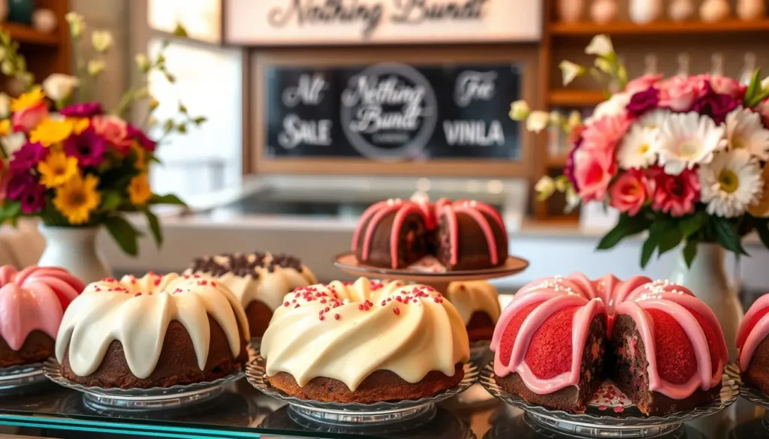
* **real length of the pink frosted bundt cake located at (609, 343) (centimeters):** 26
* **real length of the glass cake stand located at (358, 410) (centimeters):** 24
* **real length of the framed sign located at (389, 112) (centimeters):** 99
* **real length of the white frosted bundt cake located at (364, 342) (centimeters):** 23
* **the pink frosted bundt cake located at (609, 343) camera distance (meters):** 1.42
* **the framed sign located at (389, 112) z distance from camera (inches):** 177
